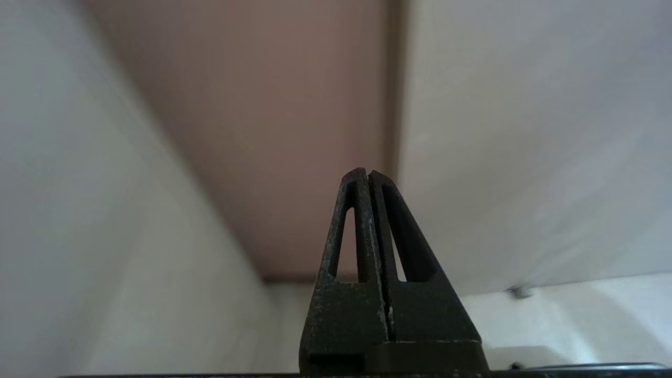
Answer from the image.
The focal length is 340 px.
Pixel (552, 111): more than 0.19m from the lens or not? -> Yes.
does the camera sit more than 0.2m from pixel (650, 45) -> Yes.
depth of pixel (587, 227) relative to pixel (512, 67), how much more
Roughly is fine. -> 0.23m.
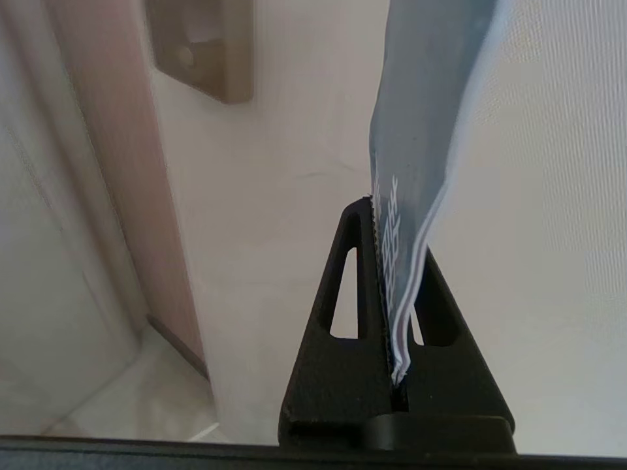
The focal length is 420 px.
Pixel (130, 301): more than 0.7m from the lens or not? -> Yes.
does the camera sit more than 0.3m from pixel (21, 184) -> Yes.
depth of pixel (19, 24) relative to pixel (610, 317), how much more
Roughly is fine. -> 0.31m.
